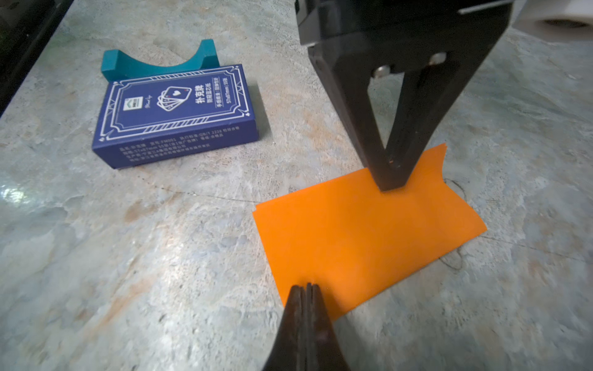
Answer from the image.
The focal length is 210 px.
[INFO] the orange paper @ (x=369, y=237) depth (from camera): 114 mm
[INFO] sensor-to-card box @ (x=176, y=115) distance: 130 mm
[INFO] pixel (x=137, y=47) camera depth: 201 mm
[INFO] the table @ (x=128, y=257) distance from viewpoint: 107 mm
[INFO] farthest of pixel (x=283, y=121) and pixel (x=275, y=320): pixel (x=283, y=121)
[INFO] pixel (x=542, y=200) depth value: 133 mm
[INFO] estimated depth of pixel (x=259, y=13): 248 mm
